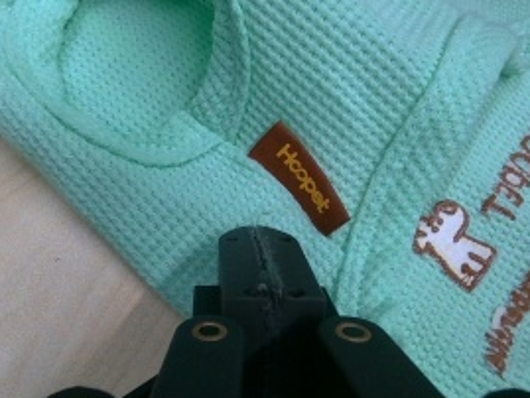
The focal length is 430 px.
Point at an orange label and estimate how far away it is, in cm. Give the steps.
Pixel: (278, 152)
Endpoints: (264, 136), (344, 224)
Size in the image = sqrt((344 - 264)^2 + (224 - 136)^2) = 119 px
Physical size: about 2.9 cm
Depth = focal length * physical size / size in the image = 430 * 2.9 / 119 = 10.5 cm
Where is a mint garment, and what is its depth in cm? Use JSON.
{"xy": [452, 103], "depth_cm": 11.4}
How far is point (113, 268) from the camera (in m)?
0.111
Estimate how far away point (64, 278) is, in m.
0.110
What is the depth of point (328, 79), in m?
0.115
